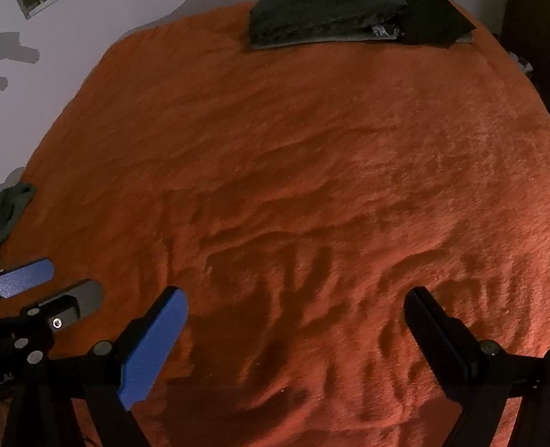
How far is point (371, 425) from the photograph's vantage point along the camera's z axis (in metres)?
0.217

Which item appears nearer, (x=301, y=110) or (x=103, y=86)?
(x=301, y=110)

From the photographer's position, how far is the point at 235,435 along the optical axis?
0.235m

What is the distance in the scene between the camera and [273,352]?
10.94 inches

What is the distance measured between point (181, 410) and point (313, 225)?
28.4cm

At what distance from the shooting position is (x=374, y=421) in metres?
0.219

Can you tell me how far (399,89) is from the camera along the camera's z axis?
0.424m

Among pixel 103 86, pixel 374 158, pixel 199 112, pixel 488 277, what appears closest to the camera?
pixel 488 277

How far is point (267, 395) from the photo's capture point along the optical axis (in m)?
0.254

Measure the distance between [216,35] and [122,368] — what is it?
904mm

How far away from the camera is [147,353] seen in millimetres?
86

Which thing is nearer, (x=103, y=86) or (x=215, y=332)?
(x=215, y=332)

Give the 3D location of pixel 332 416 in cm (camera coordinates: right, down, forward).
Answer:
(5.5, 20.0, 23.0)

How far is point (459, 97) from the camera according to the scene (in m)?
0.384

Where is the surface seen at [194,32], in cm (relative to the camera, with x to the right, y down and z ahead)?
(-29.6, -65.9, 77.0)

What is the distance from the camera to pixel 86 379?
64mm

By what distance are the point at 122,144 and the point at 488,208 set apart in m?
0.685

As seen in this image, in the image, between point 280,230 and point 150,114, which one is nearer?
point 280,230

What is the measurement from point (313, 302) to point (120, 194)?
0.386 meters

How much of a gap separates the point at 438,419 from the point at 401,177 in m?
0.309

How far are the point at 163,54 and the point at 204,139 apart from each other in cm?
54.4

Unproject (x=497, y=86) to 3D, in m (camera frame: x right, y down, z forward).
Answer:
(0.450, -0.277, 0.376)

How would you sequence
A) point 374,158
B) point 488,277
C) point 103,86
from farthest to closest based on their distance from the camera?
1. point 103,86
2. point 374,158
3. point 488,277
